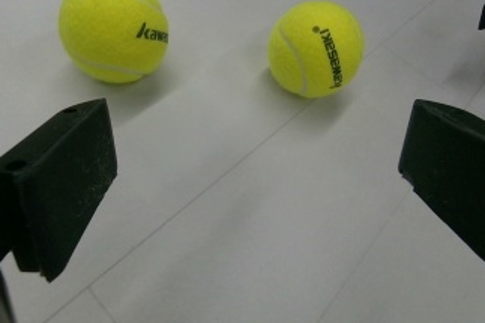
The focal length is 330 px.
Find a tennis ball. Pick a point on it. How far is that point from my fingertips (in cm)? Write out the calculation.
Where the fingertips would meet: at (251, 128), depth ≈ 10.8 cm
Tennis ball: at (111, 18), depth ≈ 17.9 cm
Forward = object depth - fingertip depth = 17.9 - 10.8 = 7.1 cm
Right of the fingertips ≈ -7.4 cm
Down from the fingertips ≈ -6.4 cm
Distance = sqrt(forward^2 + right^2 + down^2) = sqrt(7.1^2 + (-7.4)^2 + (-6.4)^2) = 12.1 cm
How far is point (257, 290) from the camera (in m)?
0.168
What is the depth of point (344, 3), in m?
0.336
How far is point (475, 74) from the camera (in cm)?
31.0
